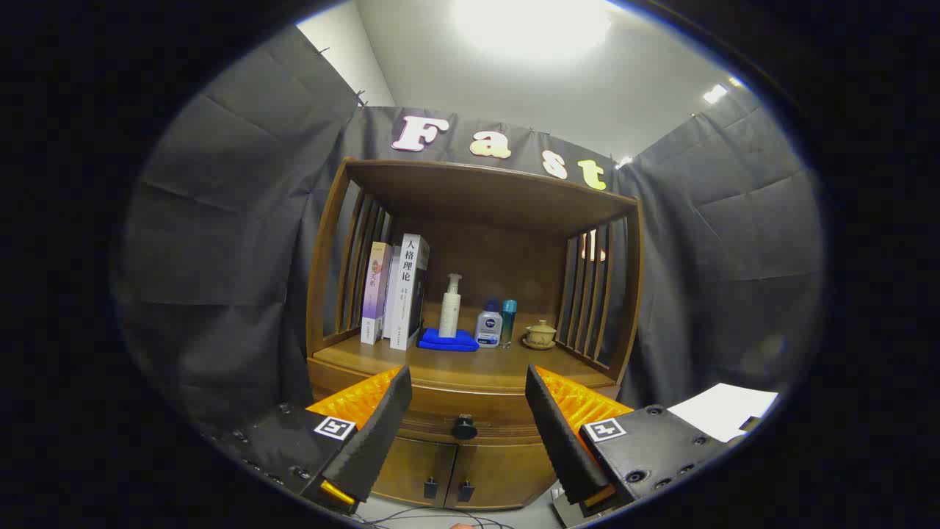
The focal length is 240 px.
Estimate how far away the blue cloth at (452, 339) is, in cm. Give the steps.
Real size ~ 12.0 cm
Endpoints: (421, 338), (475, 341)
Size in pixels = sqrt((475 - 421)**2 + (341 - 338)**2) = 54 px
Distance = focal length * real size / size in pixels = 240 * 12.0 / 54 = 53.3 cm
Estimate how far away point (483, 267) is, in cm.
70.2
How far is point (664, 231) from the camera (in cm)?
97.9
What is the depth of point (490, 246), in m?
0.709
